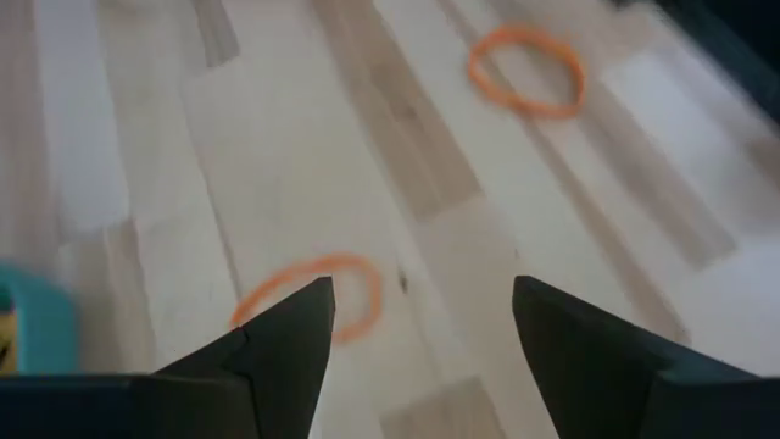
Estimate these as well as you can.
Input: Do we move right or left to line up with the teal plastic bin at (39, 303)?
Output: left
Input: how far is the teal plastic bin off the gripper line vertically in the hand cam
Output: down: 3.7 centimetres
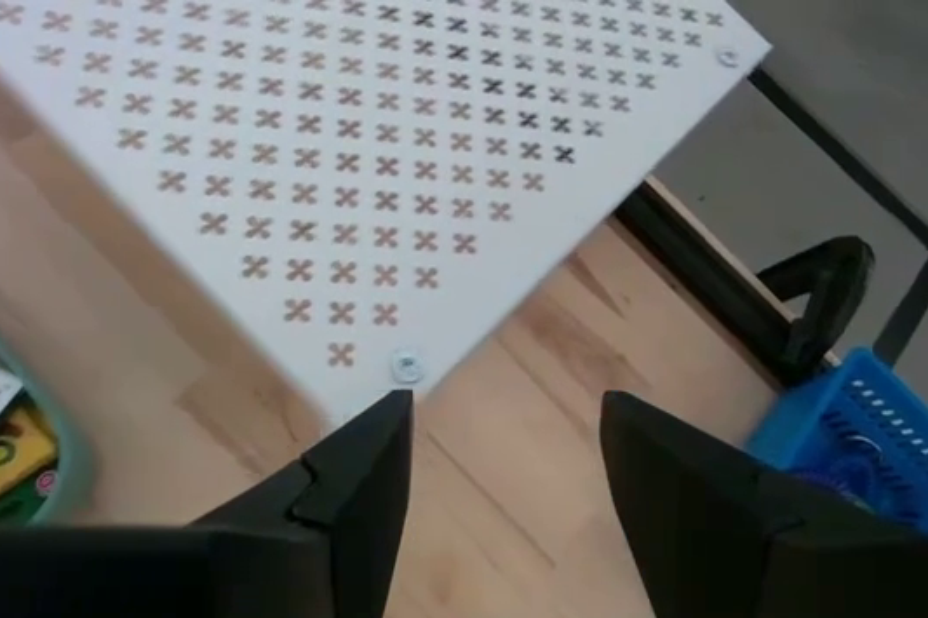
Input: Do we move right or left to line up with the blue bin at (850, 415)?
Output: right
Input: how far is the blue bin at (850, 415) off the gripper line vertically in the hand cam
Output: down: 10.7 centimetres
